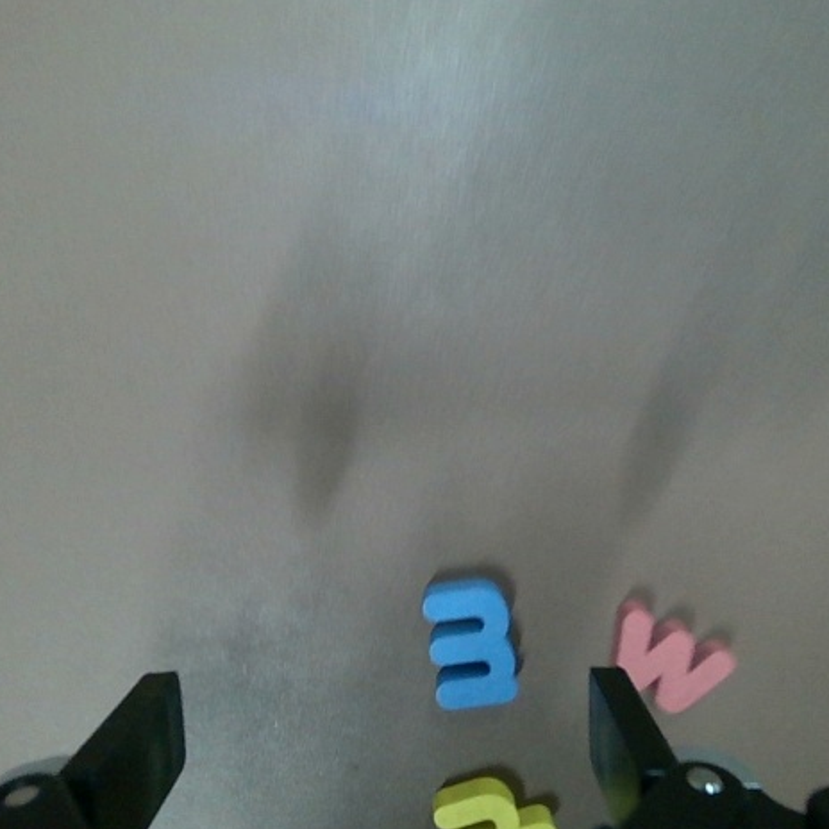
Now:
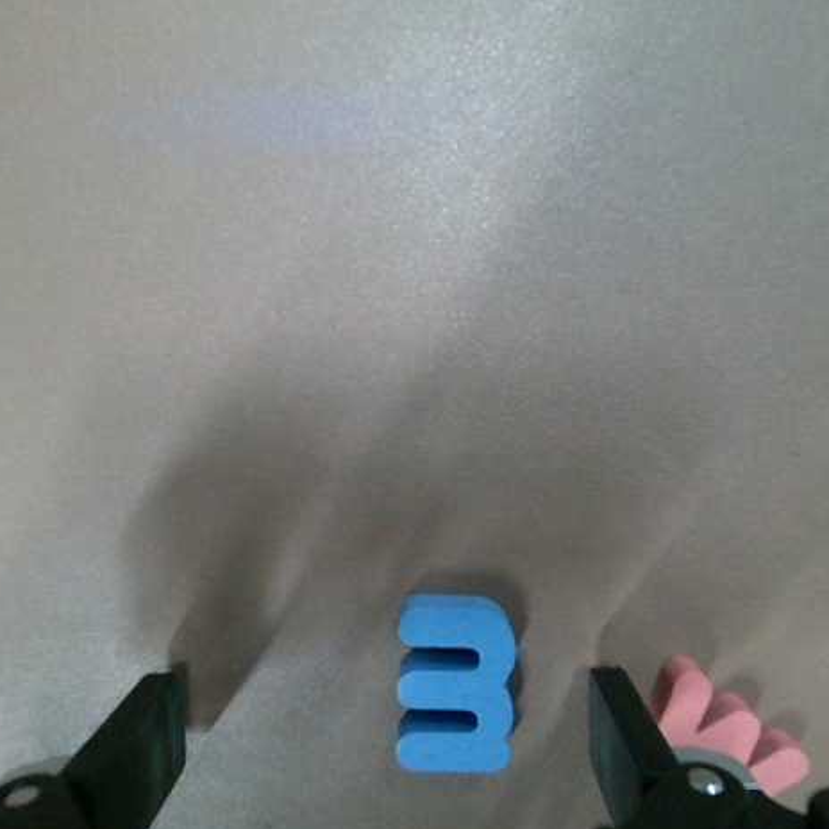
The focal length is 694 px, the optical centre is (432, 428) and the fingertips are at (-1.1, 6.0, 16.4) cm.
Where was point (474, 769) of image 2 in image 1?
[494, 702]
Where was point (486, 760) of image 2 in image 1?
[501, 694]
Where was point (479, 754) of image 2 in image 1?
[496, 691]
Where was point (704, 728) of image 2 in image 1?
[652, 648]
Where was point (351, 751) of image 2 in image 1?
[405, 703]
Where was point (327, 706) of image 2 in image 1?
[382, 673]
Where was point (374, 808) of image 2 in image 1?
[430, 741]
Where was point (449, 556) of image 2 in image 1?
[452, 554]
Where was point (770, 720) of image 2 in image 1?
[704, 636]
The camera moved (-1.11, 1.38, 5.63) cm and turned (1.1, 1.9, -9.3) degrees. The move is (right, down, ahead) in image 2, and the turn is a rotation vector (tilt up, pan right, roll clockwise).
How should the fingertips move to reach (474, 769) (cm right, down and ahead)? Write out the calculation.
Same point in image 1: (494, 702)
Lens distortion: small
Without the rotation = (494, 702) rotated by (-1.1, -1.9, 9.3) degrees = (425, 722)
Parallax in x = 425 − 474 = -49 px
Pixels from centre = 425 − 432 = -7 px
Depth = (focal length × move right − pixels from centre × move ahead) ÷ parallax = (694 × (-1.11) − (-7) × 5.63) ÷ (-49) = (-770.34 − (-39.41)) ÷ (-49) = -730.93 ÷ (-49) = 14.9 cm
Right of the camera = (x − centre x) × depth ÷ focal length = (474 − 432) × 14.9 ÷ 694 = 0.9 cm
Down from the camera = (y − centre y) × depth ÷ focal length = (769 − 428) × 14.9 ÷ 694 = 7.3 cm
Offset = (right, down, depth) − fingertips = (0.9, 7.3, 14.9) − (-1.1, 6.0, 16.4) = (2.0, 1.3, -1.5) cm
Between the fingers? maybe
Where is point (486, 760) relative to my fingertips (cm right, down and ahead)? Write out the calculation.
Same point in image 1: (501, 694)
Lens distortion: small
Without the rotation = (501, 694) rotated by (-1.1, -1.9, 9.3) degrees = (433, 715)
Parallax in x = 433 − 486 = -53 px
Pixels from centre = 433 − 432 = 1 px
Depth = (focal length × move right − pixels from centre × move ahead) ÷ parallax = (694 × (-1.11) − 1 × 5.63) ÷ (-53) = (-770.34 − 5.63) ÷ (-53) = -775.97 ÷ (-53) = 14.6 cm
Right of the camera = (x − centre x) × depth ÷ focal length = (486 − 432) × 14.6 ÷ 694 = 1.1 cm
Down from the camera = (y − centre y) × depth ÷ focal length = (760 − 428) × 14.6 ÷ 694 = 7.0 cm
Offset = (right, down, depth) − fingertips = (1.1, 7.0, 14.6) − (-1.1, 6.0, 16.4) = (2.2, 1.0, -1.8) cm
Between the fingers? maybe
